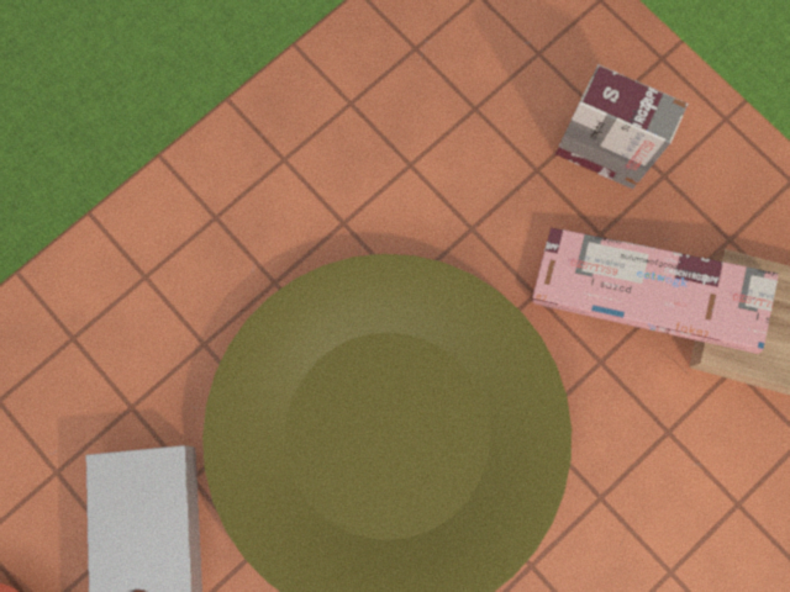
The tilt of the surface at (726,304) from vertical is 78°.
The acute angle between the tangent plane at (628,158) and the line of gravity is 0°.
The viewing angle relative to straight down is 12°.
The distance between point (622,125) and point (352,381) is 8.3 inches.
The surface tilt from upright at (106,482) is 90°.
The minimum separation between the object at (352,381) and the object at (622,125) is 3.8 inches.
